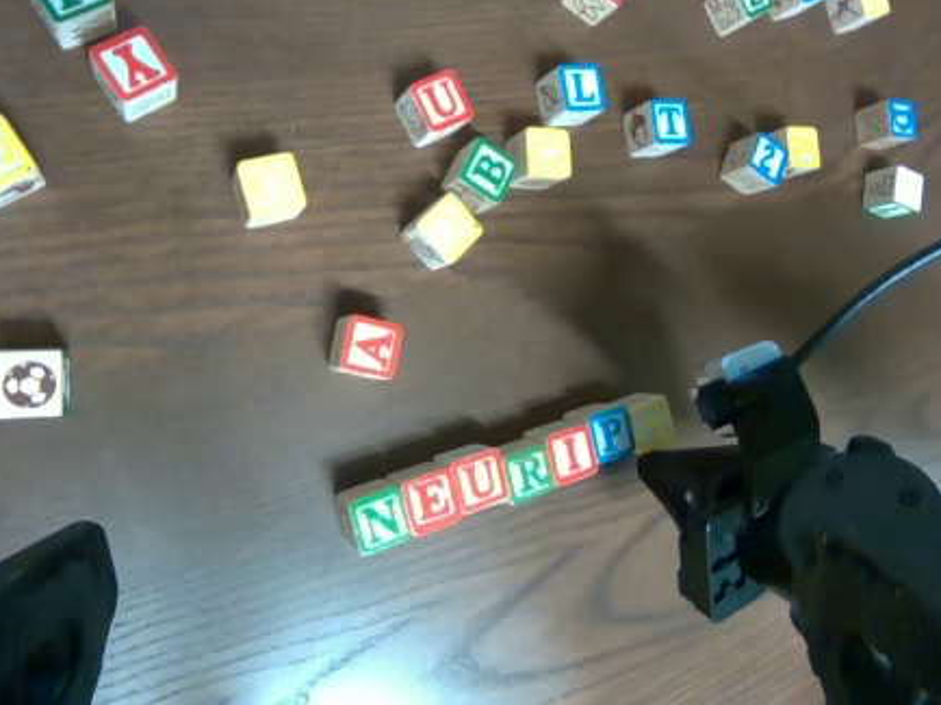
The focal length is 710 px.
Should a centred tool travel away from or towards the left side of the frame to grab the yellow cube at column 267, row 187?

towards

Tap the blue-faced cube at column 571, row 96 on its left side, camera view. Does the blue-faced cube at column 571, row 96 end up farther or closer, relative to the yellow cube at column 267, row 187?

farther

